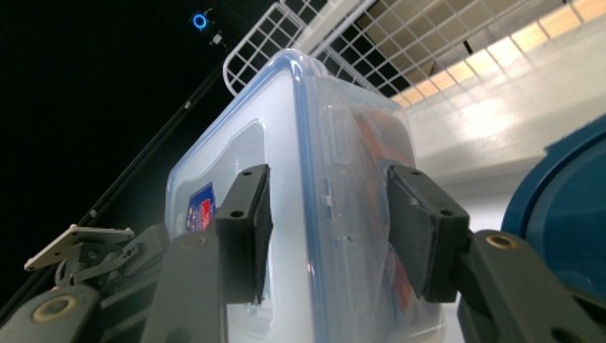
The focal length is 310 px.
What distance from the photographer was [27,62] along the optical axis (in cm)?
105.9

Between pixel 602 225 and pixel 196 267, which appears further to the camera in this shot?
pixel 602 225

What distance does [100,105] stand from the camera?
1.14 m

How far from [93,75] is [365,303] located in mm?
1390

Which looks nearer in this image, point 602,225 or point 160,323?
point 160,323

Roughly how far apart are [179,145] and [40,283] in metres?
0.60

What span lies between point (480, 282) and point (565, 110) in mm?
253

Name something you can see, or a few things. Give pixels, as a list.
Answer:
- container (300, 122)

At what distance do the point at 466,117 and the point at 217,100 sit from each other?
116.6 cm

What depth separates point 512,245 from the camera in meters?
0.07

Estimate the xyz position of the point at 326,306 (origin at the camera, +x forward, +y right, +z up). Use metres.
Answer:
(0.086, 0.007, -0.038)

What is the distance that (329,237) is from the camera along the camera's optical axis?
0.09 meters

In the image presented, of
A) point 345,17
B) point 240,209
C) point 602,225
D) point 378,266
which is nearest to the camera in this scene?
point 240,209

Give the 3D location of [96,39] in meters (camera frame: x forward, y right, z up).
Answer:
(1.188, -0.795, 0.508)

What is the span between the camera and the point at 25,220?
3.097ft

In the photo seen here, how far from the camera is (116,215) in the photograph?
3.388ft

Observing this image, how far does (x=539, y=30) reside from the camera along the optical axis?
31.6 centimetres

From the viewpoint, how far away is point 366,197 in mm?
111
